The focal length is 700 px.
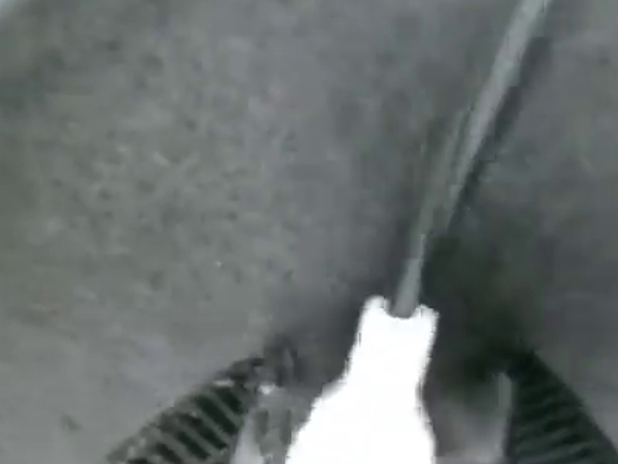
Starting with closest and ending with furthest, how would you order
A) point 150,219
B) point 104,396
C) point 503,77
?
point 503,77 < point 150,219 < point 104,396

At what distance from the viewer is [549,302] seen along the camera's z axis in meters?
0.098

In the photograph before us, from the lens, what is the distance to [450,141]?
8.4 cm

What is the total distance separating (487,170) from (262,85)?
2.9 centimetres

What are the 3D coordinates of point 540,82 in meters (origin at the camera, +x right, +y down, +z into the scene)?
(0.026, -0.017, 0.078)

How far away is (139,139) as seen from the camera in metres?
0.091

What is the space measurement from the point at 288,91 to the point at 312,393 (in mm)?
55

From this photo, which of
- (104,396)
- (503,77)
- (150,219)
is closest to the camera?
(503,77)

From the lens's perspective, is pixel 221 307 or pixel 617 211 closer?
pixel 617 211

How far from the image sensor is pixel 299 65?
81 mm

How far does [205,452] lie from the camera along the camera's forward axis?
99mm

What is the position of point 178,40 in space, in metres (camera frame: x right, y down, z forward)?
(-0.015, -0.022, 0.082)

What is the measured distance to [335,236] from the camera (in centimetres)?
9.7

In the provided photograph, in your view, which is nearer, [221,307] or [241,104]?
[241,104]

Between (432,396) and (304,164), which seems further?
(432,396)

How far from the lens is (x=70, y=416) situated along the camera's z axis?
13.4 centimetres

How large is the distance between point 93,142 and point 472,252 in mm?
52

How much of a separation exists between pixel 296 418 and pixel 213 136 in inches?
2.21

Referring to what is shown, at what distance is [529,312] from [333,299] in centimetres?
2.9

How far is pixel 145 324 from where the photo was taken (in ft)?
0.374

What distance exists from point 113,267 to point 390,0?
5.8 cm

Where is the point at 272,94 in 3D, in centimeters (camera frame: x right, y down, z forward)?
(-0.4, -1.6, 8.4)

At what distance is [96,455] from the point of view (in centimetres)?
14.2
